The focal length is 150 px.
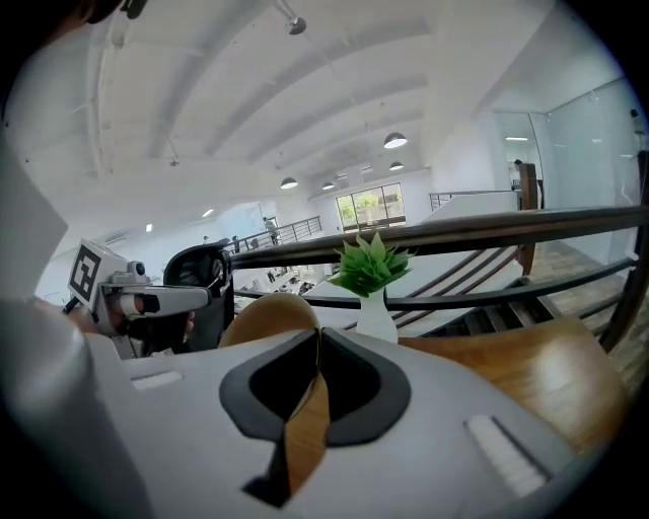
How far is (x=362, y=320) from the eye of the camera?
1.076 ft

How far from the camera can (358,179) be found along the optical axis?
590.1cm

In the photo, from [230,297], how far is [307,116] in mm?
4599

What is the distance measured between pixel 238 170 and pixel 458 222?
5826 millimetres

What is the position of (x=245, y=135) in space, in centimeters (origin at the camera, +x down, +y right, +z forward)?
(-319.4, -201.2, 326.5)

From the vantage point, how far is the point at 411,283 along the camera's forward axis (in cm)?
183.9

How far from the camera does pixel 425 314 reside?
6.038 feet

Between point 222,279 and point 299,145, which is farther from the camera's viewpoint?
point 299,145

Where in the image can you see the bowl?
(266, 316)

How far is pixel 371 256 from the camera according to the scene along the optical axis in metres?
0.27

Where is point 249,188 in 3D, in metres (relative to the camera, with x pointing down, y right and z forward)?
(-2.344, -2.501, 4.891)

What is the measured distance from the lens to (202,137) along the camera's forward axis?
2.60m

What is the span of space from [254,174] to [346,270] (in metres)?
5.95

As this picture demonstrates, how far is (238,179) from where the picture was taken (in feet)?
14.84

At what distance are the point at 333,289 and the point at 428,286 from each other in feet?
4.42

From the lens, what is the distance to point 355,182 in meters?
5.99

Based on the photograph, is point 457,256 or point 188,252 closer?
point 188,252

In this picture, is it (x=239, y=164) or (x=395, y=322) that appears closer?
(x=395, y=322)
